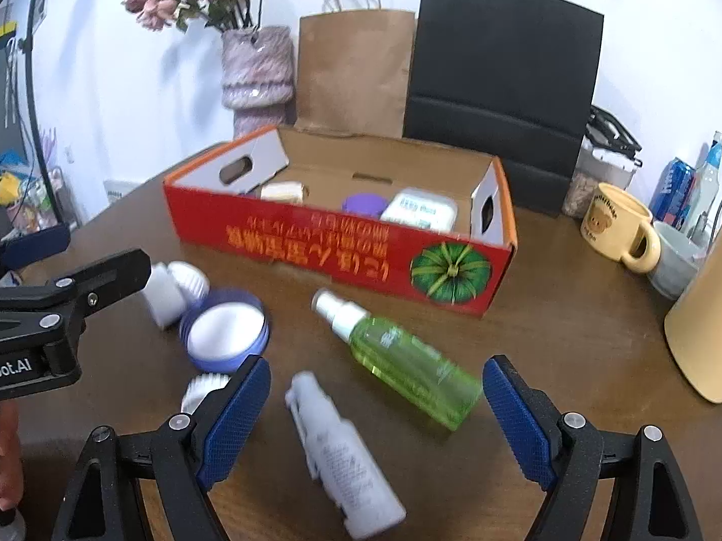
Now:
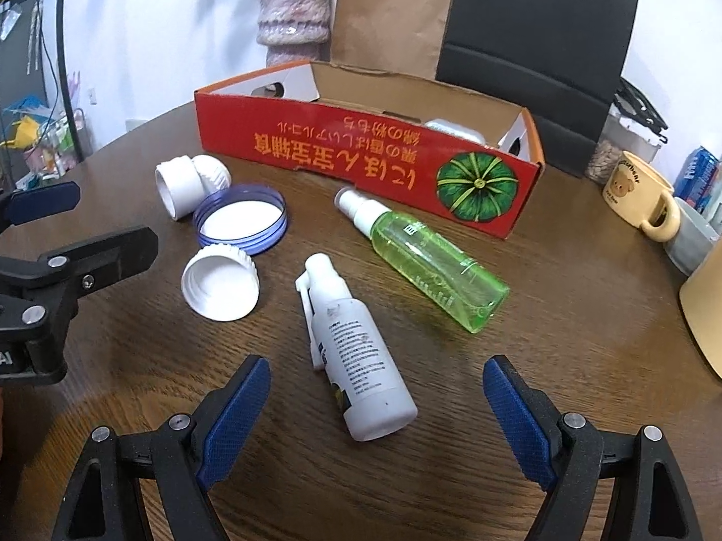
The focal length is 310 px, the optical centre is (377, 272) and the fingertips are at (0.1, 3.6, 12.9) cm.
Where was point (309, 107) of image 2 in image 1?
[276, 203]
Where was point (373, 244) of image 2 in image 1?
[352, 349]
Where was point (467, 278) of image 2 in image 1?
[446, 385]
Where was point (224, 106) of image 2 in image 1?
[193, 199]
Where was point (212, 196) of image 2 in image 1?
[193, 305]
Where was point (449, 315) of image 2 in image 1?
[430, 414]
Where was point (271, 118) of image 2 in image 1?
[240, 213]
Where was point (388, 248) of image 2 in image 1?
[368, 355]
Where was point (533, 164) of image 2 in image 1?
[505, 247]
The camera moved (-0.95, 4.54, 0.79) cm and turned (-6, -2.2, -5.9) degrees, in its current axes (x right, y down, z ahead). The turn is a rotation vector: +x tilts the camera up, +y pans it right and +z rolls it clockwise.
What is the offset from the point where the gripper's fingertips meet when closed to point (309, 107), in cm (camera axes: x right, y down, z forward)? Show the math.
Same point in image 1: (276, 203)
Lens distortion: too large to triangulate
Depth by eye ≈ 21.0 cm
Right of the camera ≈ -5.2 cm
Down from the camera ≈ -12.7 cm
Offset = (right, down, depth) − fingertips = (-5.2, -12.7, 21.0) − (0.1, 3.6, 12.9) = (-5.3, -16.3, 8.1) cm
Between the fingers? no
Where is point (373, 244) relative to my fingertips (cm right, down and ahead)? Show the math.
Same point in image 1: (352, 349)
Lens distortion: small
With the camera's turn undone = (352, 349) rotated by (6, 2.2, 5.9) degrees = (358, 313)
Shift in y = 313 − 244 = 69 px
Pixels from centre = 313 − 272 = 41 px
Depth = (focal length × move down − pixels from centre × move ahead) / shift = (310 × 4.54 − 41 × 0.79) / 69 = (1407.4 − 32.39) / 69 = 1375.01 / 69 = 19.9 cm
Right of the camera = (x − centre x) × depth / focal length = (373 − 377) × 19.9 / 310 = -0.3 cm
Down from the camera = (y − centre y) × depth / focal length = (244 − 272) × 19.9 / 310 = -1.8 cm
Offset = (right, down, depth) − fingertips = (-0.3, -1.8, 19.9) − (0.1, 3.6, 12.9) = (-0.4, -5.4, 7.0) cm
Between the fingers? no
